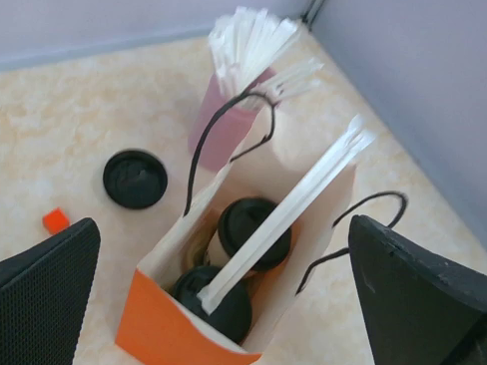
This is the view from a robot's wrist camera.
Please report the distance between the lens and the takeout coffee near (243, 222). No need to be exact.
approx. 497mm
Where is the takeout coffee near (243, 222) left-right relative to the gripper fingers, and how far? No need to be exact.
22mm right
